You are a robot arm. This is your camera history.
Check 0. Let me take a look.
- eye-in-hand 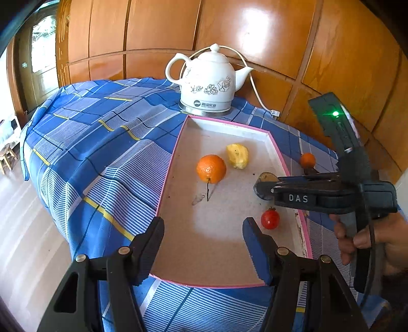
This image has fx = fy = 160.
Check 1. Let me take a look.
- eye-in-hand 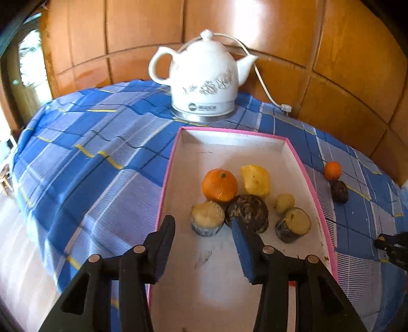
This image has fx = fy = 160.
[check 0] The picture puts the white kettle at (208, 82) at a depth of thirty-three centimetres.
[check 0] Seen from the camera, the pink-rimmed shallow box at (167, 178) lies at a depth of twenty centimetres.
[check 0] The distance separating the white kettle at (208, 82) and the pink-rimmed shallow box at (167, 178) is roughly twenty-seven centimetres.
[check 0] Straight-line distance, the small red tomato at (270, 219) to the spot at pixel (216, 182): nine centimetres.
